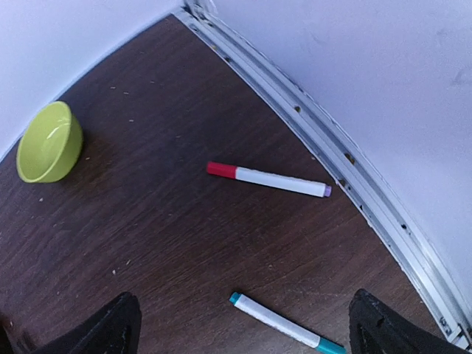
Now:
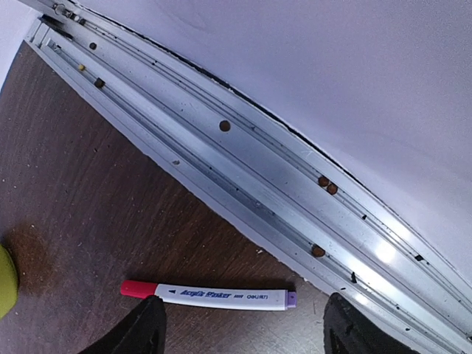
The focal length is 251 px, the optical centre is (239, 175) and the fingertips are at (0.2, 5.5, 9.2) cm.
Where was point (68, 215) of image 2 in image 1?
[178, 116]
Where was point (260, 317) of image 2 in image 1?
[304, 203]
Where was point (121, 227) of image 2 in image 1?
[225, 129]
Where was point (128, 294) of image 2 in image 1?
[211, 172]
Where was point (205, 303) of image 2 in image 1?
[269, 183]
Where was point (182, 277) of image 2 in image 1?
[258, 165]
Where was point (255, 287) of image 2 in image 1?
[306, 178]
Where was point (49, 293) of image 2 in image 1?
[110, 175]
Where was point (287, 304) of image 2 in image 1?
[325, 193]
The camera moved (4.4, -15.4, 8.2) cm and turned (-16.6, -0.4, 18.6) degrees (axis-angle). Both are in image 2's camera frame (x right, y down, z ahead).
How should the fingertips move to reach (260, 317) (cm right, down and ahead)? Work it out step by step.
In image 1: (304, 203)
Lens distortion: too large to triangulate
Depth ≈ 14.8 cm
Right of the camera ≈ 1.4 cm
Down from the camera ≈ 9.5 cm
Offset = (right, down, depth) − fingertips = (1.4, 9.5, 14.8) − (0.2, 5.5, 9.2) = (1.2, 4.0, 5.6) cm
Between the fingers? no
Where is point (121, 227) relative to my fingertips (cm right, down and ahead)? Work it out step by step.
In image 1: (225, 129)
Lens distortion: large, but it has little effect on this depth
Without the rotation = (225, 129) rotated by (16.6, 0.4, -18.6) degrees = (198, 56)
Shift in y = 56 − 227 = -171 px
Pixels from centre = 56 − 175 = -119 px
Depth = (focal length × move down − pixels from centre × move ahead) ÷ shift = (251 × (-15.4) − (-119) × 8.2) ÷ (-171) = (-3865.4 − (-975.8)) ÷ (-171) = -2889.6 ÷ (-171) = 16.9 cm
Right of the camera ≈ -8.8 cm
Down from the camera ≈ 3.9 cm
Offset = (right, down, depth) − fingertips = (-8.8, 3.9, 16.9) − (0.2, 5.5, 9.2) = (-9.0, -1.6, 7.7) cm
Between the fingers? no
